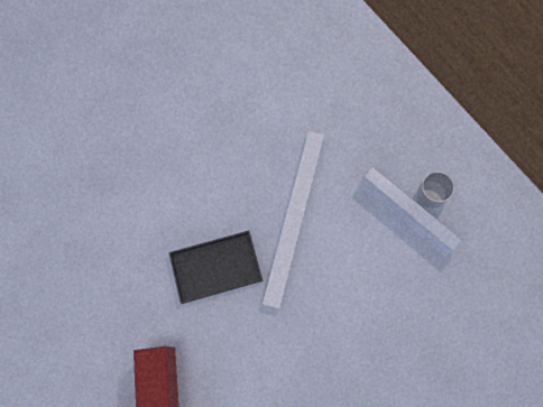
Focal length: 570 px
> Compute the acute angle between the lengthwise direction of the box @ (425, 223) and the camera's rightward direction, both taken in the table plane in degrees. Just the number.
42
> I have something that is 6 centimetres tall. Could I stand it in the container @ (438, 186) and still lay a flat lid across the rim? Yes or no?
No
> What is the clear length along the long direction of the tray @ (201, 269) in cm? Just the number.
8
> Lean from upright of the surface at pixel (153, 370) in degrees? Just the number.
90
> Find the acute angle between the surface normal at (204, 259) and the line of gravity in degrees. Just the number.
0
